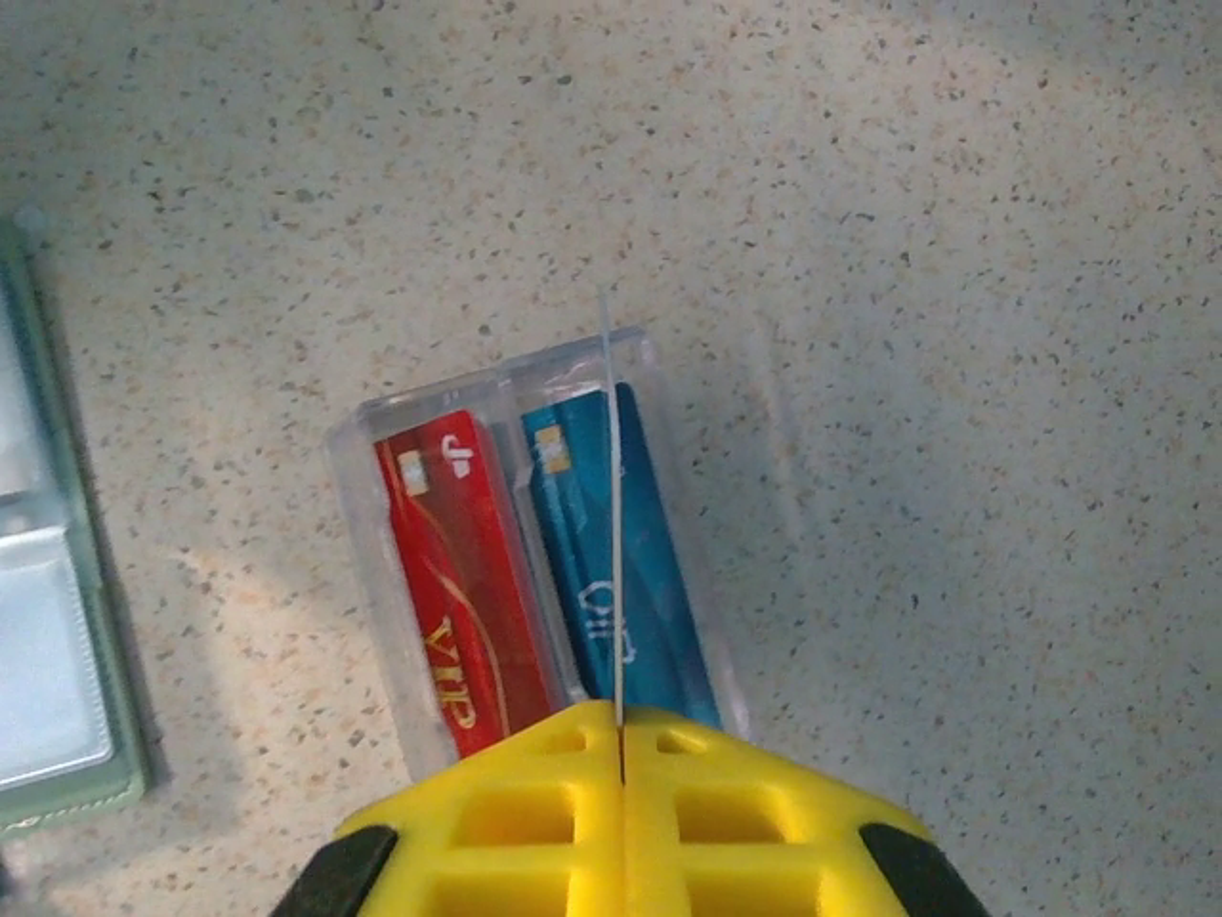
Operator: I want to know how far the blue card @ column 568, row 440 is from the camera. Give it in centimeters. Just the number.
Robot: 17.9
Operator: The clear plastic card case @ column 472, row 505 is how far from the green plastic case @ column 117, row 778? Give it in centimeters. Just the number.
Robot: 12.4
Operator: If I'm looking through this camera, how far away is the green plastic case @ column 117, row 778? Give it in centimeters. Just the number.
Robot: 19.5
